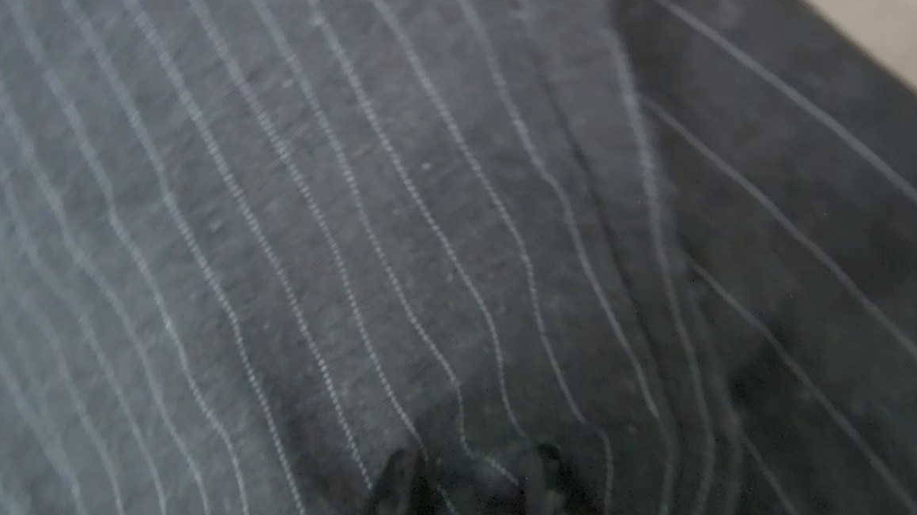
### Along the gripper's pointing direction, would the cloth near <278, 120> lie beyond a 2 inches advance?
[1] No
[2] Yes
1

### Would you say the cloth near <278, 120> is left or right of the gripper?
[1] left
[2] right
1

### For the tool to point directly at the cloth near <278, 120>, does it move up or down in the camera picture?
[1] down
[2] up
2

